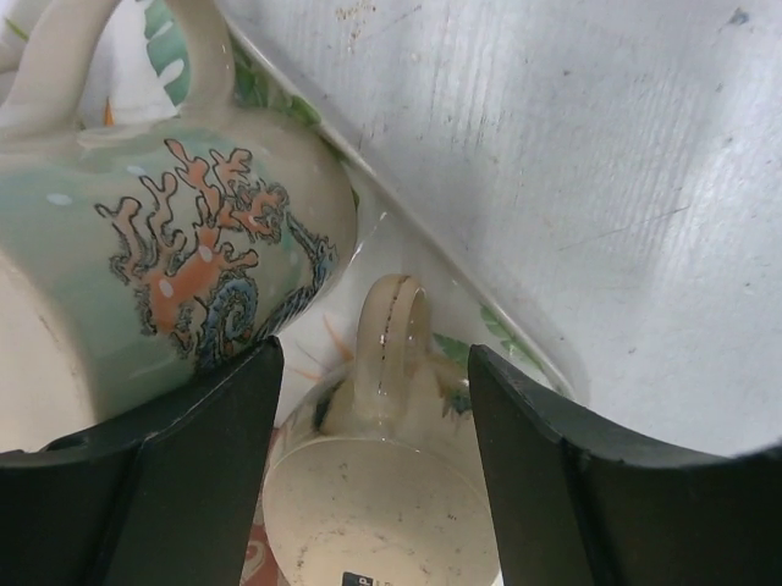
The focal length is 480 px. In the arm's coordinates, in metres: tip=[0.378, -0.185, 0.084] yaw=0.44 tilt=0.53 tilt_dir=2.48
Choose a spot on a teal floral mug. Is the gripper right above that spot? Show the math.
Teal floral mug: at (164, 243)
Where the gripper would land: (372, 353)
Offset right in the image ≈ -0.033 m
Offset up in the image ≈ 0.045 m
Image right, in the arm's axes = (cos(yaw), sin(yaw)) = (cos(0.44), sin(0.44)) = (0.905, 0.426)
Image up, in the arm's axes = (-sin(yaw), cos(yaw)) = (-0.426, 0.905)
Move = offset right × image right + offset up × image up = -0.033 × (0.905, 0.426) + 0.045 × (-0.426, 0.905) = (-0.049, 0.027) m
Target = tip + move = (0.378, -0.185) + (-0.049, 0.027) = (0.329, -0.158) m
Length of the move = √((-0.049)² + 0.027²) = 0.056 m
Lined up (within 0.02 m)? 0.056 ≥ 0.02, so no
